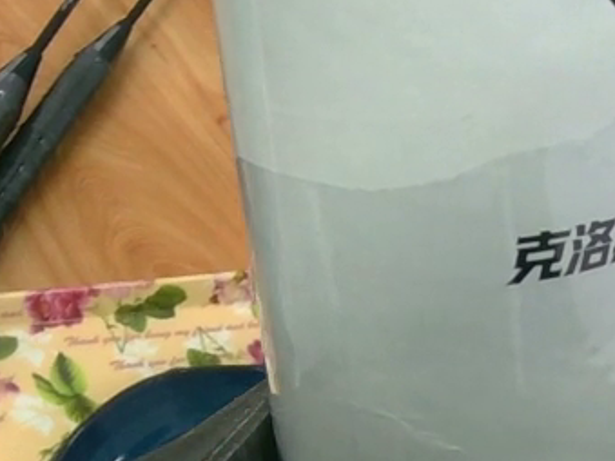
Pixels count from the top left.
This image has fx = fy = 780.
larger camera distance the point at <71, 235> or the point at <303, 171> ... point at <71, 235>
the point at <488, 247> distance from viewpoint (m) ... 0.081
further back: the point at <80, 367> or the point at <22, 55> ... point at <22, 55>
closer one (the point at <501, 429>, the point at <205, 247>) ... point at <501, 429>
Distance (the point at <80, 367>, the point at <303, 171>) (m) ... 0.350
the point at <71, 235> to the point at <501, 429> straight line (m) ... 0.403
